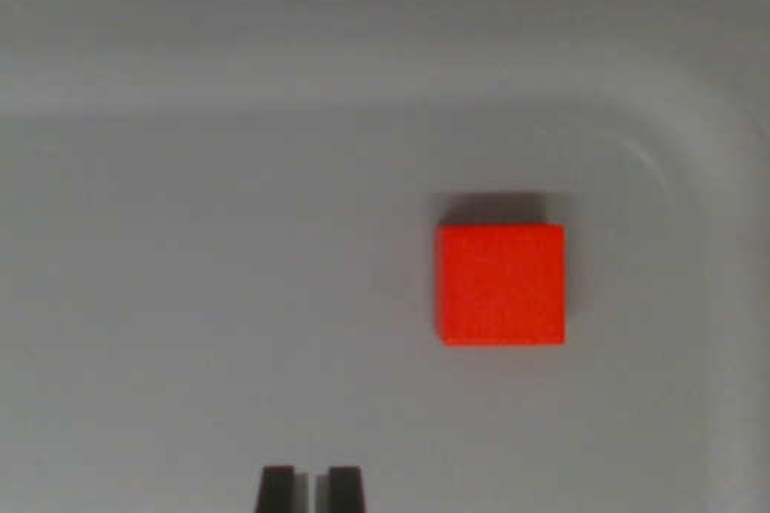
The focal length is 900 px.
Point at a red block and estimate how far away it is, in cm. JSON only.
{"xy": [502, 273], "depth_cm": 33.3}
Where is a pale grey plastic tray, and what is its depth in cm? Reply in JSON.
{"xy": [165, 114], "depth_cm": 34.9}
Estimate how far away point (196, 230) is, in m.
0.35
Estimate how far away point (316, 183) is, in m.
0.35
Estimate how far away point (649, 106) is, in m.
0.35
